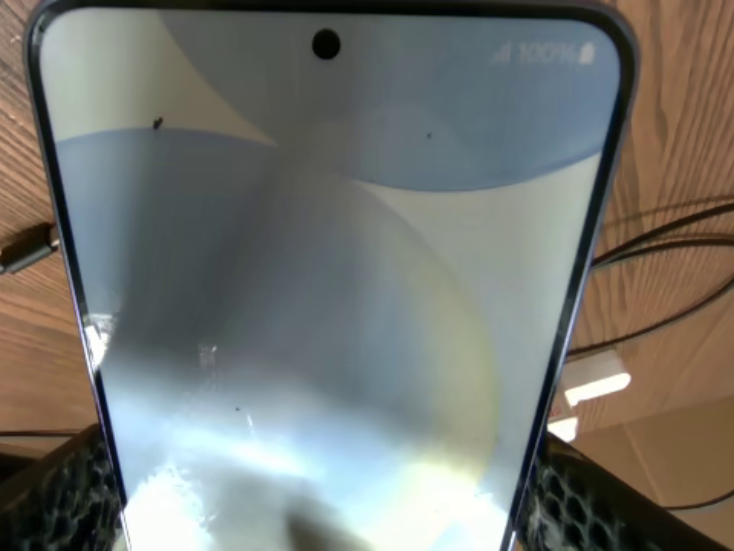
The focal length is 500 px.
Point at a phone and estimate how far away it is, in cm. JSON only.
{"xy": [332, 161], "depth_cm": 6.3}
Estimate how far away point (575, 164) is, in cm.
6.2
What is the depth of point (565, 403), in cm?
43.3
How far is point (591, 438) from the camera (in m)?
0.764
